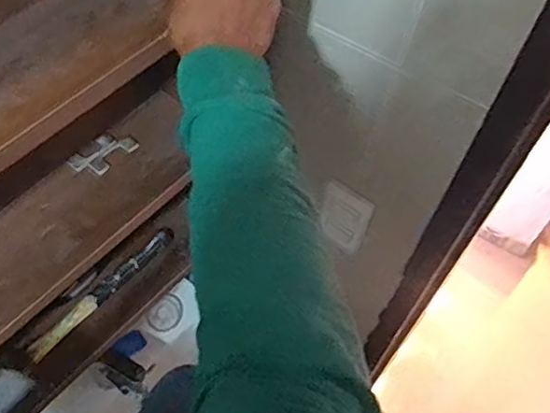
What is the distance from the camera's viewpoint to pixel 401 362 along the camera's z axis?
2.142 meters

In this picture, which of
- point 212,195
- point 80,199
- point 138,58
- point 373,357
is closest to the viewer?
point 212,195

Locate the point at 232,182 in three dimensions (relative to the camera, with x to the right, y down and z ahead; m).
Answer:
(-0.030, -0.016, 0.377)

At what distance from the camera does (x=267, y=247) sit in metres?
0.347

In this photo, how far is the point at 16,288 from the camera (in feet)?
1.858

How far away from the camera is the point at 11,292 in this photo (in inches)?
22.11

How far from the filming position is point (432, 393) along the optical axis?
205.7 cm

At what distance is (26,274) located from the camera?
0.577 metres

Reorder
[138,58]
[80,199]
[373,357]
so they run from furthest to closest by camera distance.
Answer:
1. [373,357]
2. [80,199]
3. [138,58]

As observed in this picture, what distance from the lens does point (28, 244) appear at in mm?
596

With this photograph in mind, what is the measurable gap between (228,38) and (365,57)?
233mm

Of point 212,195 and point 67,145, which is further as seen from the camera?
point 67,145

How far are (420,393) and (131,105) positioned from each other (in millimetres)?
1685

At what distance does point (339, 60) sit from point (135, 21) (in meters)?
0.240

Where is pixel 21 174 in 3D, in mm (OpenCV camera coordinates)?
(-298, -38, 631)

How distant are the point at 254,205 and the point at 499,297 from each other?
198.7cm

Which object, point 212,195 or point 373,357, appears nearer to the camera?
point 212,195

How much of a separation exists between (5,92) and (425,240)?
0.527m

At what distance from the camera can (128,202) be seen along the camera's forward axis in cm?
63.8

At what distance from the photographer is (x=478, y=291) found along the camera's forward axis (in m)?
2.196

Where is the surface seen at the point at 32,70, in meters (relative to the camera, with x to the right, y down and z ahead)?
(-0.207, -0.116, 0.461)

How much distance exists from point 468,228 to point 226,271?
0.445m
